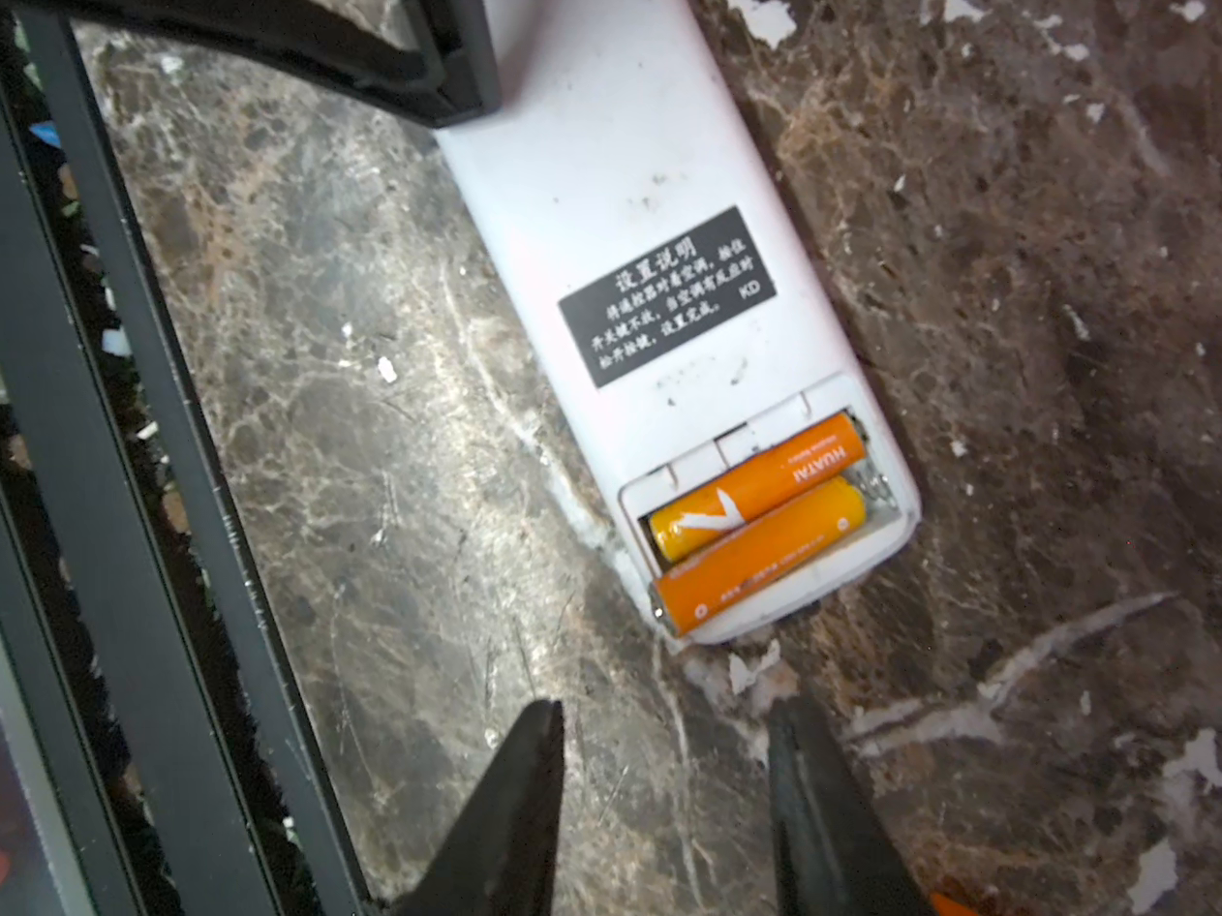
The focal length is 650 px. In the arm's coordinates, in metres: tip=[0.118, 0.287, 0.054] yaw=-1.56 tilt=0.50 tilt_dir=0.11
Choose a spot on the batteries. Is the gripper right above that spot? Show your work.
Batteries: at (753, 486)
Going straight down, the gripper lands at: (663, 627)
Offset right in the image ≈ 0.017 m
Offset up in the image ≈ 0.031 m
Image right, in the arm's axes = (cos(yaw), sin(yaw)) = (cos(-1.56), sin(-1.56)) = (0.011, -1.000)
Image up, in the arm's axes = (-sin(yaw), cos(yaw)) = (1.000, 0.011)
Move = offset right · image right + offset up · image up = 0.017 · (0.011, -1.000) + 0.031 · (1.000, 0.011) = (0.031, -0.017) m
Target = tip + move = (0.118, 0.287) + (0.031, -0.017) = (0.149, 0.270) m
Distance to move = √(0.031² + (-0.017)²) = 0.035 m
Lined up (within 0.02 m)? 0.035 ≥ 0.02, so no
